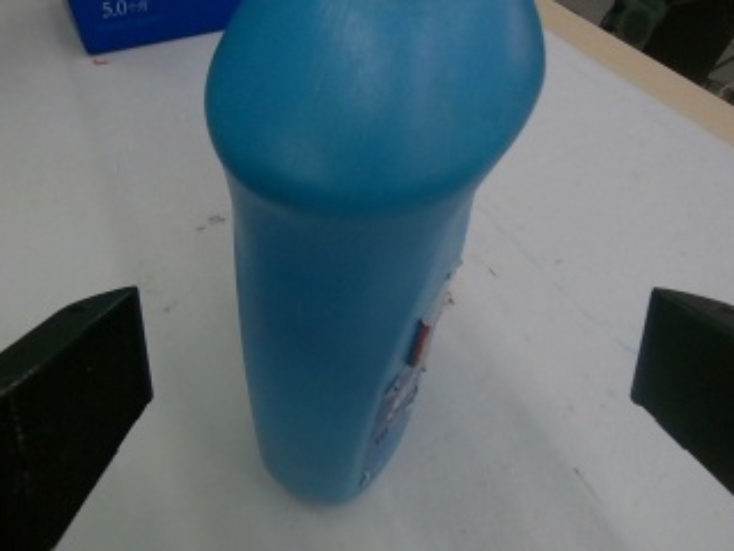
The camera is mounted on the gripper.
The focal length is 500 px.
Along the camera's viewing axis, the bottle at x=370, y=242 is 3.1 inches out.
From where the picture was taken, the point at x=17, y=154 is about 11.2 inches away.
For the point at x=657, y=522 versus the point at x=145, y=118, closer to the camera is the point at x=657, y=522.
When the point at x=533, y=412 and the point at x=349, y=517 are compared by camera distance, the farther is the point at x=533, y=412.
